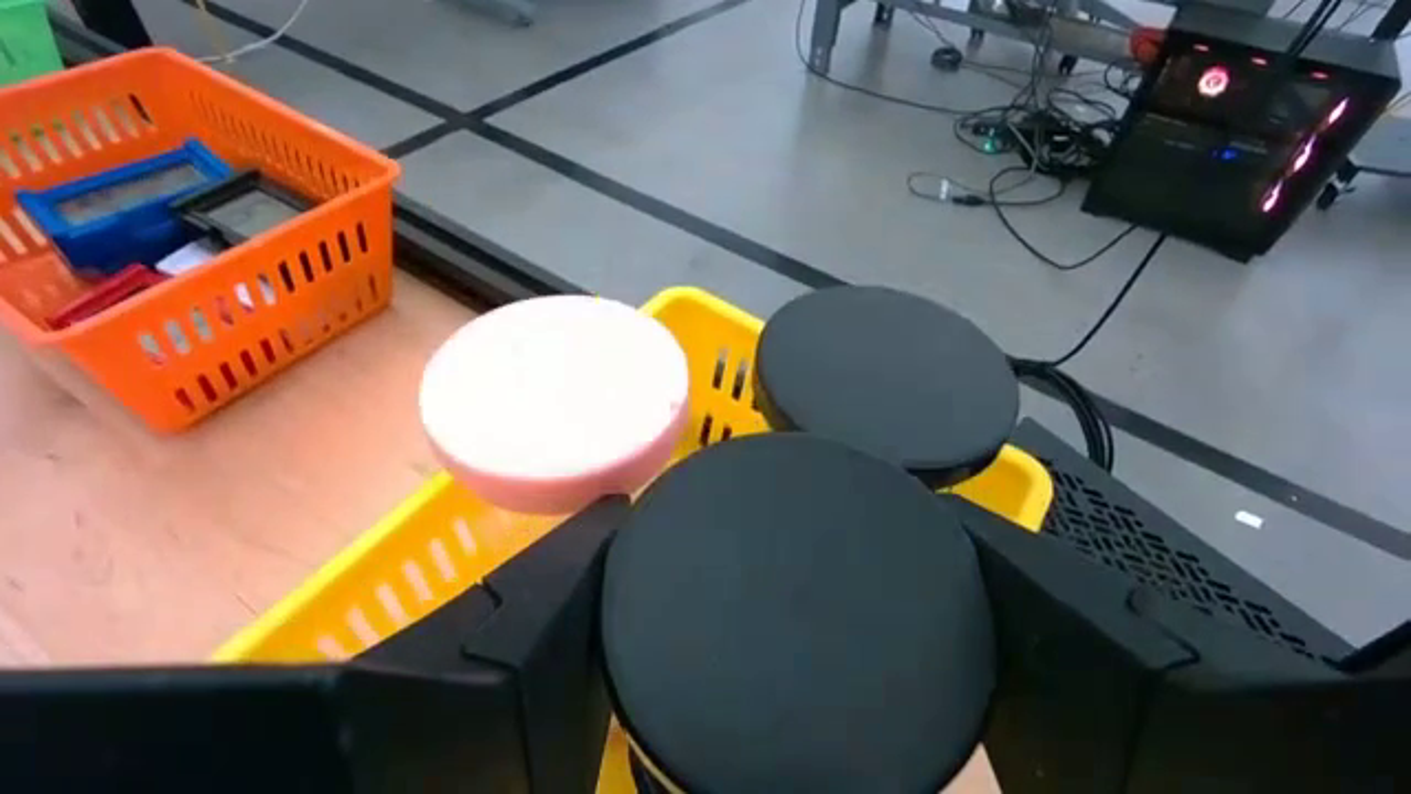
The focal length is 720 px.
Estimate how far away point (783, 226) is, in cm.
183.3
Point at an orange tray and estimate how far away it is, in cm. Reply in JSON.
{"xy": [199, 340], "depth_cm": 21.4}
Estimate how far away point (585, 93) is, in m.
2.266
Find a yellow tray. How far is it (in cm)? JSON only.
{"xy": [444, 539], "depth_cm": 16.1}
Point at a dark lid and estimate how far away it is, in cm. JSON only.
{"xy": [801, 631], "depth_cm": 7.8}
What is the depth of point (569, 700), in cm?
7.6
